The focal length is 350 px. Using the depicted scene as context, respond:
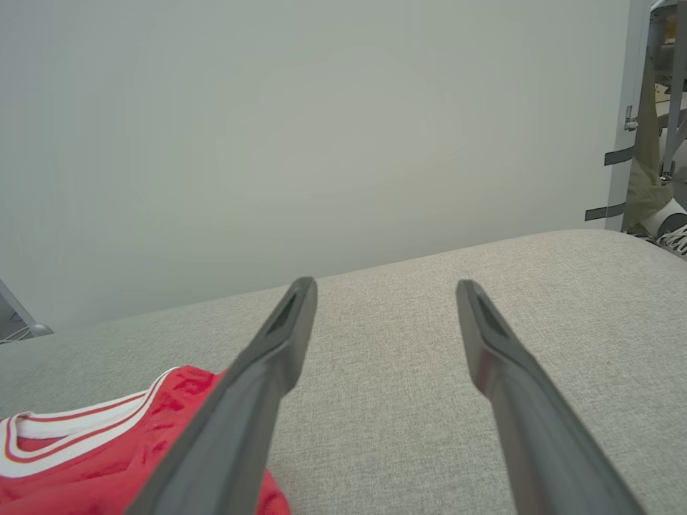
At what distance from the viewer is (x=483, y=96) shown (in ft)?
1.589

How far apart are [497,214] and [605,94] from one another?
0.227m

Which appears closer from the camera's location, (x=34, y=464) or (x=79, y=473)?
(x=79, y=473)

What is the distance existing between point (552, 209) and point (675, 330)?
0.361 meters

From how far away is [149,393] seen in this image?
29.5cm

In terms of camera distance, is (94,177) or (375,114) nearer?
(375,114)

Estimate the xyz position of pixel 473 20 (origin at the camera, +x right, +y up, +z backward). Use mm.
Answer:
(170, 312, -441)

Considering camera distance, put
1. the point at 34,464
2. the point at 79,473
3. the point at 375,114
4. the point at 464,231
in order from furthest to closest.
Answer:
1. the point at 464,231
2. the point at 375,114
3. the point at 34,464
4. the point at 79,473

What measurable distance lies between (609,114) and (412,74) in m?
0.298

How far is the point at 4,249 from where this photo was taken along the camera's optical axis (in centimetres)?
71.3

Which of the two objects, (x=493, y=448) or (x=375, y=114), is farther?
(x=375, y=114)

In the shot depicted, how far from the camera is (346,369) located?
0.276 m

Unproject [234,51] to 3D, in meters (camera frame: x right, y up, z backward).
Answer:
(-0.150, 0.283, -0.491)

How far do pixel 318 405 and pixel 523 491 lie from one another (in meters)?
0.208

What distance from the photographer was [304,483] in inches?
8.11

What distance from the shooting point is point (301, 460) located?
0.218 meters

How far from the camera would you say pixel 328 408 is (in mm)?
248

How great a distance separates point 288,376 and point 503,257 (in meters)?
0.351

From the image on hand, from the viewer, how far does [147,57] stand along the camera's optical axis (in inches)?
19.96

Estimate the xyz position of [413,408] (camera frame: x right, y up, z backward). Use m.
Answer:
(0.047, -0.101, -0.231)

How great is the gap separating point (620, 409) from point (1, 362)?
2.065ft

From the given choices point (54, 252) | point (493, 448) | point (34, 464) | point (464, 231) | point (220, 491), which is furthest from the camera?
point (54, 252)

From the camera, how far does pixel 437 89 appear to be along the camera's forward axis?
48.6 cm
